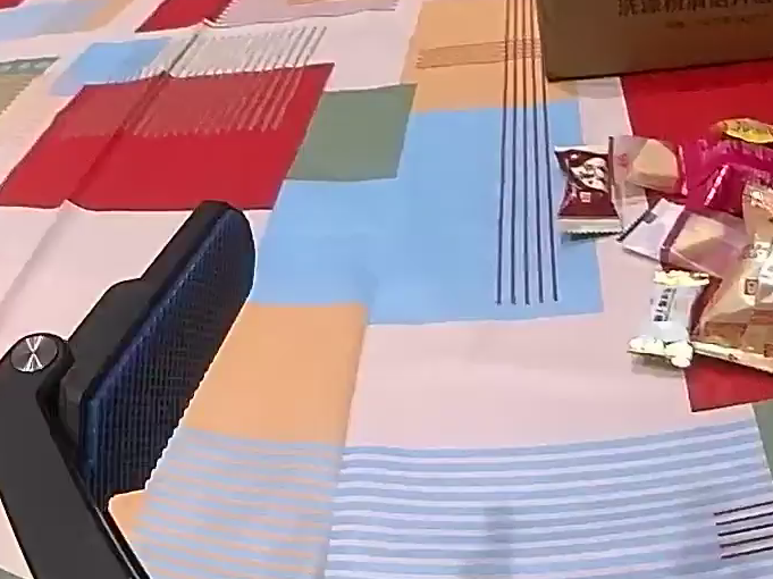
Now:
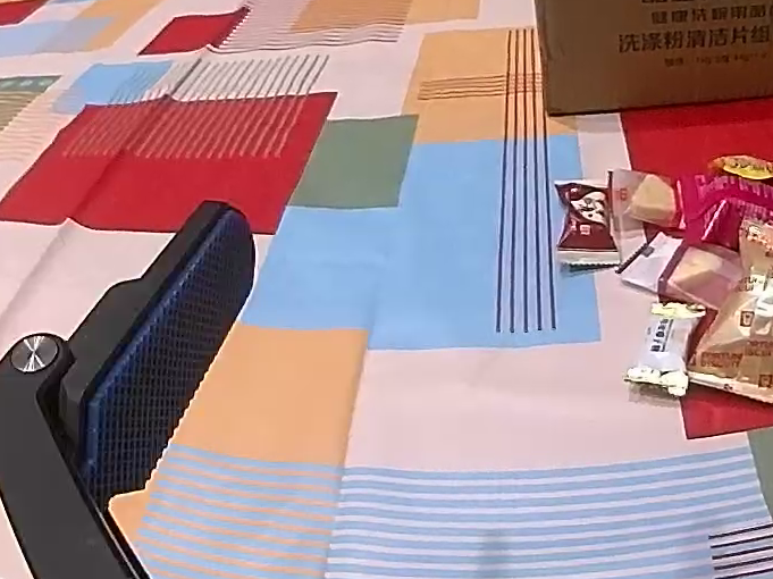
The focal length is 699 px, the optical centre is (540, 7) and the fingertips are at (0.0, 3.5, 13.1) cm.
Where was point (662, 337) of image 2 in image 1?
[665, 307]
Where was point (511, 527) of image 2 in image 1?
[515, 505]
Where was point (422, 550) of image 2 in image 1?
[425, 530]
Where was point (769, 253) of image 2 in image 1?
[772, 219]
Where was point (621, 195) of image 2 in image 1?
[622, 161]
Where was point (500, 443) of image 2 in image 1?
[502, 418]
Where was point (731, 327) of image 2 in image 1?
[735, 296]
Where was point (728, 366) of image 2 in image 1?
[732, 335]
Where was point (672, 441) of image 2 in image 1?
[676, 413]
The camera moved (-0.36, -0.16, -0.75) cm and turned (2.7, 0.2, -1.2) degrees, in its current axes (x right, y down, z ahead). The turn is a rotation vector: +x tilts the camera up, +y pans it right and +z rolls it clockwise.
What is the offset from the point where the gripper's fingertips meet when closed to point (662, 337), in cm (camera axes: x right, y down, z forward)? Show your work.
Match in image 1: (665, 307)
Lens distortion: too large to triangulate
Depth by eye ≈ 28.4 cm
Right of the camera ≈ 5.4 cm
Down from the camera ≈ 14.7 cm
Offset = (right, down, depth) − fingertips = (5.4, 14.7, 28.4) − (0.0, 3.5, 13.1) = (5.4, 11.2, 15.3) cm
Would closing now pinch that exact spot? no
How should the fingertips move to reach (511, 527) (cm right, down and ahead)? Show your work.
Match in image 1: (515, 505)
Lens distortion: too large to triangulate
Depth by eye ≈ 21.3 cm
Right of the camera ≈ -1.1 cm
Down from the camera ≈ 19.8 cm
Offset = (right, down, depth) − fingertips = (-1.1, 19.8, 21.3) − (0.0, 3.5, 13.1) = (-1.1, 16.3, 8.2) cm
Would closing now pinch that exact spot? no
